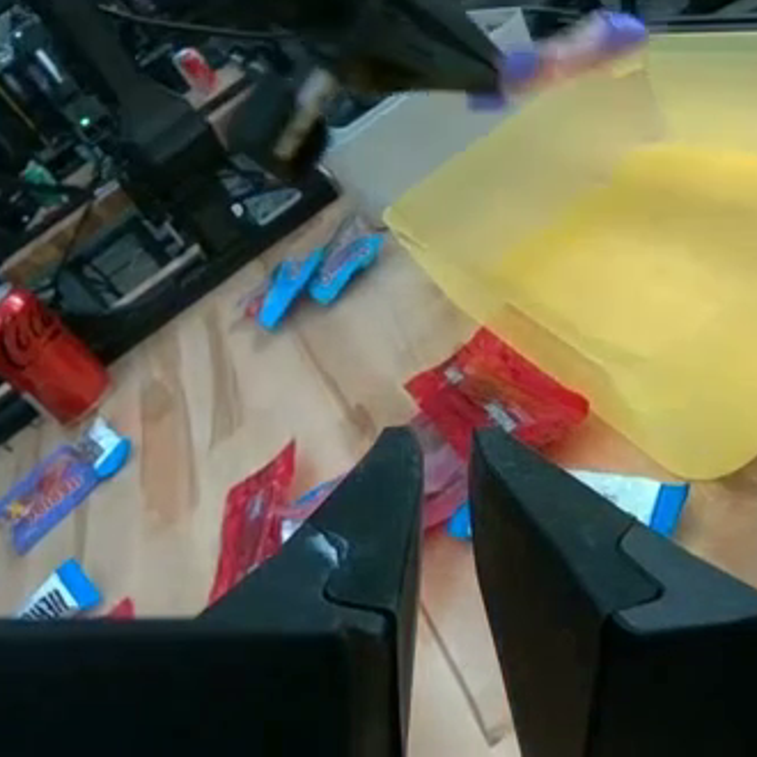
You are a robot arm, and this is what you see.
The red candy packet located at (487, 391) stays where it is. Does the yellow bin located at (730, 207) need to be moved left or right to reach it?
Left
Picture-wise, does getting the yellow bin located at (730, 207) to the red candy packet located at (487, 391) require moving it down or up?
Down
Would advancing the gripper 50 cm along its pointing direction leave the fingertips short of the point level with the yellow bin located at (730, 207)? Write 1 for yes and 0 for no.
0
